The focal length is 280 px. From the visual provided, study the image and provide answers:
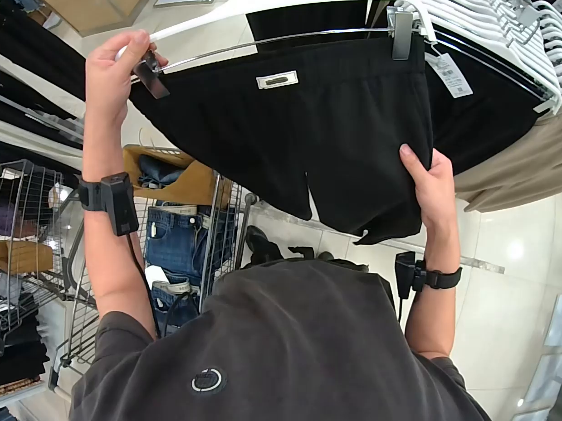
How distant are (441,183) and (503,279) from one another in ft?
5.993

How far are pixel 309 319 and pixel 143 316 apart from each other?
0.204 m

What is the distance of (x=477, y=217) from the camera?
1.449m

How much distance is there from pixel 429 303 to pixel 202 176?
2.006 ft

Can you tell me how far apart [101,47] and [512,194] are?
1.232m

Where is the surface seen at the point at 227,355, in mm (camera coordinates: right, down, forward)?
(-49, 132, 227)

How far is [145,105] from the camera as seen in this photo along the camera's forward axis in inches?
11.49

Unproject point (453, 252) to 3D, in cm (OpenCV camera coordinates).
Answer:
(23.5, 5.5, 32.2)

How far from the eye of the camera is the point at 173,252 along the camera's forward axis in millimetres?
884

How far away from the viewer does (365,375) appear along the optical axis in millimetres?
197

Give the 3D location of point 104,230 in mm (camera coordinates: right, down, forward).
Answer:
(-211, 22, 283)

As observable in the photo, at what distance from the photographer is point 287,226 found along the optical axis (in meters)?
1.460

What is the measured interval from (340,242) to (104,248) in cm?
133.8

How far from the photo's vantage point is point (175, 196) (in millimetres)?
697

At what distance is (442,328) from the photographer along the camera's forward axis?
338mm

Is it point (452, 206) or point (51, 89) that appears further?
point (51, 89)

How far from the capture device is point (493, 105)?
1.460 ft

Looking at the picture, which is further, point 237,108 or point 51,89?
point 51,89

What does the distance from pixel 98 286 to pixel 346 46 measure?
15.80 inches

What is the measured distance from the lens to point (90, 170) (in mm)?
262
